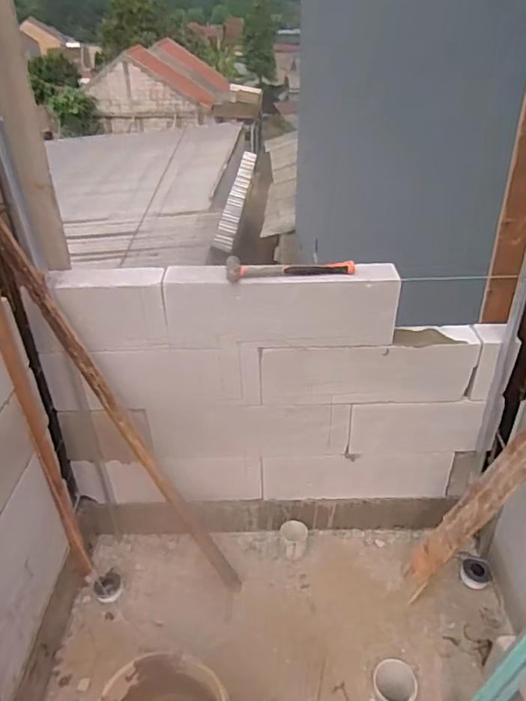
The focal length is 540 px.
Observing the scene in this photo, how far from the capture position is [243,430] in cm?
174.6

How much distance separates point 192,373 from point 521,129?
1.10m

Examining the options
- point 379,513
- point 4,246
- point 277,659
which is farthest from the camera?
point 379,513

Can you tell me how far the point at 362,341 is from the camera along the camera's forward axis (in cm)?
150.2

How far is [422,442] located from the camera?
1.74 m

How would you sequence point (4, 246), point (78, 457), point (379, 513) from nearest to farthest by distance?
point (4, 246)
point (78, 457)
point (379, 513)

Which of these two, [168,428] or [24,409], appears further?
[168,428]

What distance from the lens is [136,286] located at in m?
1.41

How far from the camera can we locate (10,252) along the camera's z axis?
1316mm

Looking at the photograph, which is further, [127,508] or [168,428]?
[127,508]

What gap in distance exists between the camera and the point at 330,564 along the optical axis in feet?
6.13

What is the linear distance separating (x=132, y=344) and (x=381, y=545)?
44.70 inches

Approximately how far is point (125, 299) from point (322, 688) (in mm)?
1219

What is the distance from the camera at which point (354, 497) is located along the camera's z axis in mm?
1899

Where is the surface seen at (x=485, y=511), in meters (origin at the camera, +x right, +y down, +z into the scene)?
(0.595, 0.431, 1.448)

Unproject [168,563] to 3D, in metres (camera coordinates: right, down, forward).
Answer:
(-0.326, 0.739, 1.882)

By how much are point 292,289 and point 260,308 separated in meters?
0.10

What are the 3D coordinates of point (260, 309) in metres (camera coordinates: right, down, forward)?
(-0.007, -0.109, 1.448)

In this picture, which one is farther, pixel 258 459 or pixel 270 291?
pixel 258 459

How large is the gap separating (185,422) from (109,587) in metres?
0.59

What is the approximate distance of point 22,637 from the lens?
4.669ft

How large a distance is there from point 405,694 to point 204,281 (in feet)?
4.16

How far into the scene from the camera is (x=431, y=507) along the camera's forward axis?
1.90 m
